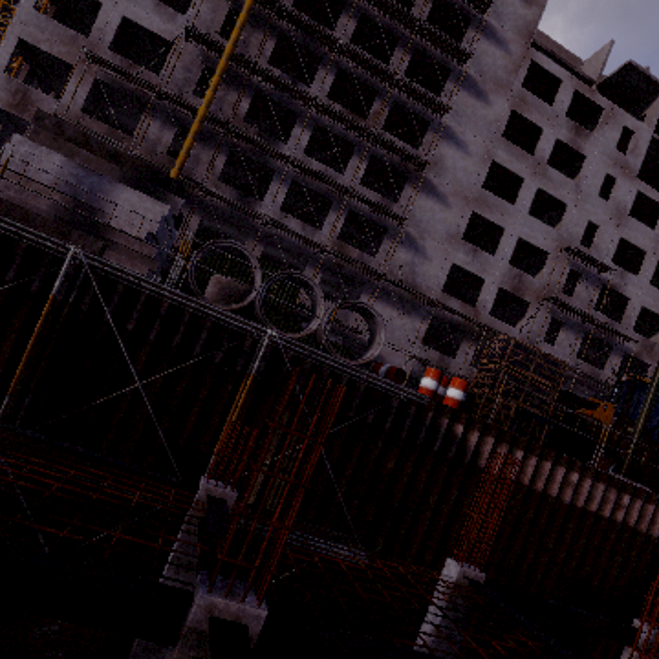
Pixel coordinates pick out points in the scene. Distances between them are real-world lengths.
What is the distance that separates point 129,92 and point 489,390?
30.7 m

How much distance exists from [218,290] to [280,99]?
2553 cm

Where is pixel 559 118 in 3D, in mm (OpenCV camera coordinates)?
(17157, -15443, 43621)

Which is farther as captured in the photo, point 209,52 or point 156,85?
point 209,52

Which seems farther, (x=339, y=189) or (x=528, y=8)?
(x=528, y=8)

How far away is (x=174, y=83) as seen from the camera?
38.4m

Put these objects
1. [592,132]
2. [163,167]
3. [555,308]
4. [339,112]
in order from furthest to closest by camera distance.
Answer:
[592,132], [555,308], [339,112], [163,167]

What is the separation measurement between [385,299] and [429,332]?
33.8 ft

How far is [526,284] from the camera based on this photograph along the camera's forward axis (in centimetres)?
4229

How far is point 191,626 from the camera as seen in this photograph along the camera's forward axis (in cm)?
480

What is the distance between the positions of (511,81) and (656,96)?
1383cm

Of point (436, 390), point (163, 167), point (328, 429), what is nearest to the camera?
point (328, 429)

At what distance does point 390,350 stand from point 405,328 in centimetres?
185

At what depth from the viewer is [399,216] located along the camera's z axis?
1529 inches

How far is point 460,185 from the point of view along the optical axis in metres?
41.7

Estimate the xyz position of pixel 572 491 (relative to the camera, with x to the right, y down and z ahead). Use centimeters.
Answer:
(710, 472, 1591)

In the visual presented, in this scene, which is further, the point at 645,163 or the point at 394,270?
the point at 645,163

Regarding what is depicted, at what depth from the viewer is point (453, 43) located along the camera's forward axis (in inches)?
1594

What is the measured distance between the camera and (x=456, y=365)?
4081cm

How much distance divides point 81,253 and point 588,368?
3961 centimetres

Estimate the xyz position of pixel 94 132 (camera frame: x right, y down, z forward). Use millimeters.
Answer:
(-12497, -10456, 35628)

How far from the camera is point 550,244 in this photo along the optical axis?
4287 cm

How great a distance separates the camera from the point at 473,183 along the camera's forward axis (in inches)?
1650
